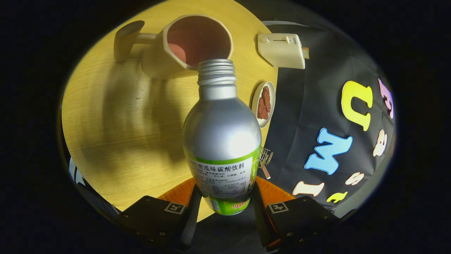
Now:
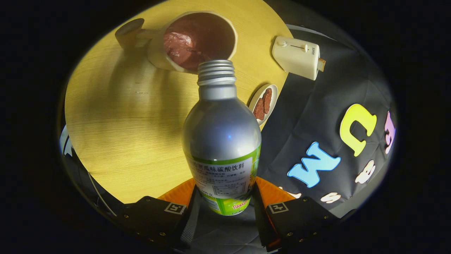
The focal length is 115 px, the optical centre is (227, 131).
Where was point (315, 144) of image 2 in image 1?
[324, 130]
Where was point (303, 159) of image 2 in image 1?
[316, 148]
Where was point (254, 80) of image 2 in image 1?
[250, 81]
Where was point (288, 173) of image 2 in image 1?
[305, 166]
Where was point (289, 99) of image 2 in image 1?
[286, 93]
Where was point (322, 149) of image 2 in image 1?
[332, 133]
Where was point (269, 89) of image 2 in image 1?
[266, 87]
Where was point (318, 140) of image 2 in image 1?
[325, 125]
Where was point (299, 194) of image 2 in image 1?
[322, 184]
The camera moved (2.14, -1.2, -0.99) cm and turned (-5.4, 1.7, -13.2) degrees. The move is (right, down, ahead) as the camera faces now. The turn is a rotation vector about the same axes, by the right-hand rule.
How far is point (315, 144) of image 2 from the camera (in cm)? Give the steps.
Match in image 1: (324, 130)
Lens distortion: too large to triangulate
Depth by eye ≈ 53.5 cm
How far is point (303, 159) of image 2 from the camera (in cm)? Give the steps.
Match in image 1: (316, 148)
Lens distortion: too large to triangulate
Depth by eye ≈ 58.7 cm
